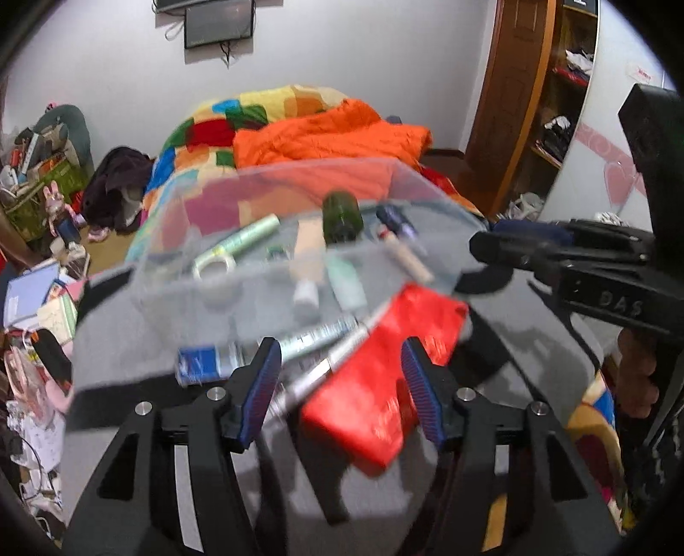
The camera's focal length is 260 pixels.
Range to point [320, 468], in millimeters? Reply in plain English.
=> The z-distance from the camera to point [320, 468] is 124 mm.
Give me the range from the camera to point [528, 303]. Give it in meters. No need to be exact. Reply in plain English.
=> The camera is separated from point [528, 303] by 0.23 m.
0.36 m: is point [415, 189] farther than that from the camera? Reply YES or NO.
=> NO
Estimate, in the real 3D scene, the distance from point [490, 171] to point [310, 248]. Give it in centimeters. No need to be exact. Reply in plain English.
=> The estimated distance from point [310, 248] to point [490, 171] is 234 cm.
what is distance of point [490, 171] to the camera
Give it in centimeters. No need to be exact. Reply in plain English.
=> The distance between the lens and point [490, 171] is 193 cm.
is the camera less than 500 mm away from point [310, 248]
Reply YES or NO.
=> YES
